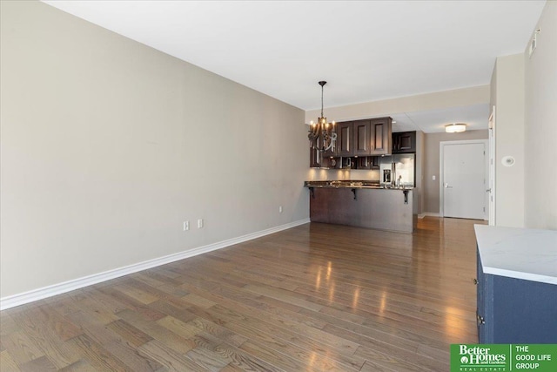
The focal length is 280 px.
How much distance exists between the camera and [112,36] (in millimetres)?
3055

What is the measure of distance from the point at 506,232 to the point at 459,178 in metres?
6.93

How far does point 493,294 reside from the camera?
42.1 inches

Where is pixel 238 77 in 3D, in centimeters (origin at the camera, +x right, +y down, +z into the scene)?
(-62, -171, 438)

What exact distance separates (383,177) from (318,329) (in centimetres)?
651

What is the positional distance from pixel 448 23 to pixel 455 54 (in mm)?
855

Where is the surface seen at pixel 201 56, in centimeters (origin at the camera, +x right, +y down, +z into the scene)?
(-101, -170, 365)

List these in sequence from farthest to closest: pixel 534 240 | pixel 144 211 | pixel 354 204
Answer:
pixel 354 204, pixel 144 211, pixel 534 240

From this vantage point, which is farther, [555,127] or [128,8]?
[128,8]

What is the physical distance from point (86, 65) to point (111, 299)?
234 cm

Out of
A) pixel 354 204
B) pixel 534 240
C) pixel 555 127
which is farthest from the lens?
pixel 354 204

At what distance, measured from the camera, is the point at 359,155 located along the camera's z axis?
21.2ft

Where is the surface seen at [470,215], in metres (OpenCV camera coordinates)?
(5.16, 0.79, 7.47)

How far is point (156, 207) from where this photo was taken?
3.49 metres

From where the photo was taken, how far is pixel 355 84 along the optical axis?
4609mm

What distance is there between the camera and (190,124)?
3885 mm

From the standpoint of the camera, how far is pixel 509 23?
9.28 feet

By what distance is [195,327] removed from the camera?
6.88 ft

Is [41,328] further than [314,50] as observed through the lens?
No

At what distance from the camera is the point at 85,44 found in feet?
9.35

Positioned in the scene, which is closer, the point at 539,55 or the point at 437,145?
the point at 539,55

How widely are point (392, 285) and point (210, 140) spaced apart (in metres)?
3.08

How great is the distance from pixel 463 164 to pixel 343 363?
7.63m
